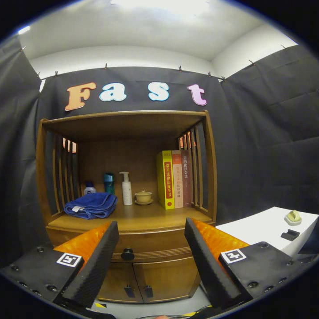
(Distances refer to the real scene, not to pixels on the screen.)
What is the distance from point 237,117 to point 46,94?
237.2cm

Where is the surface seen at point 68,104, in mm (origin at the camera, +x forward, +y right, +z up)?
(1253, -983, 703)

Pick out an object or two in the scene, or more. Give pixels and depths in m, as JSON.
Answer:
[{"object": "white table", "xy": [261, 225], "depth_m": 0.485}, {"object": "dark knob", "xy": [127, 254], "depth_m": 0.321}, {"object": "folded blue towel", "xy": [90, 206], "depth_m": 0.482}, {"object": "small lidded cup", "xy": [143, 197], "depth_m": 0.697}, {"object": "wooden cabinet", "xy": [124, 177], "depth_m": 0.763}, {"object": "closed drawer", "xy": [147, 247], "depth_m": 0.362}]

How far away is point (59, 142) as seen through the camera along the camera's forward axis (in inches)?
21.80

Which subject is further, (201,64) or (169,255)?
(201,64)

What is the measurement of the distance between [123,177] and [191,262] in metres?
0.609

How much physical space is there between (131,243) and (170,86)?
171.9cm

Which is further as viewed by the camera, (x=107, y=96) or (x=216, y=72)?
(x=216, y=72)

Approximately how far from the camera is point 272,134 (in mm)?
1096

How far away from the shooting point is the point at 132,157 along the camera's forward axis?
82.9 cm

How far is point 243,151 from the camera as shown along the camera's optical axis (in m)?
1.425

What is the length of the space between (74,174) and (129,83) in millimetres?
1289

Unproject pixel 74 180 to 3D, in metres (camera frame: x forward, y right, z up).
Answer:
(0.701, -0.469, -0.131)

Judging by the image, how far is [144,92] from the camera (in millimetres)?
1416

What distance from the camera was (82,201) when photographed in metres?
0.515

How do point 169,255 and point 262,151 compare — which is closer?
point 169,255

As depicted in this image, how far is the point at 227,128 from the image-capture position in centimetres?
151.0

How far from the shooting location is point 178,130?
69.7cm
